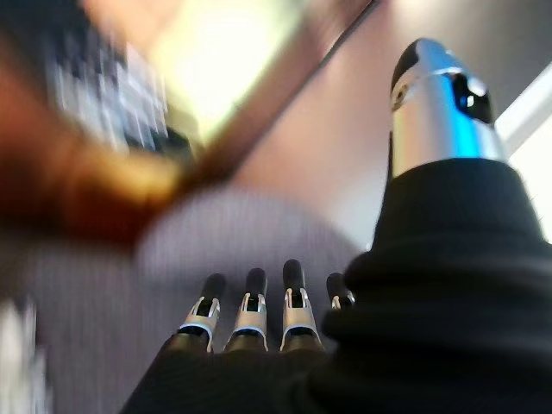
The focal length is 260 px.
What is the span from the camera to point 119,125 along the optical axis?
0.167 meters

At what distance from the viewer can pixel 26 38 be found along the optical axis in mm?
133

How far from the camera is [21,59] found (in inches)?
5.29

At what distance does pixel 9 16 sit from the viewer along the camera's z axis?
129mm

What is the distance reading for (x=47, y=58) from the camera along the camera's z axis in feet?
0.454

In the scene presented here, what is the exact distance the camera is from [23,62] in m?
0.135

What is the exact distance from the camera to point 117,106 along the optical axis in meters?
0.163
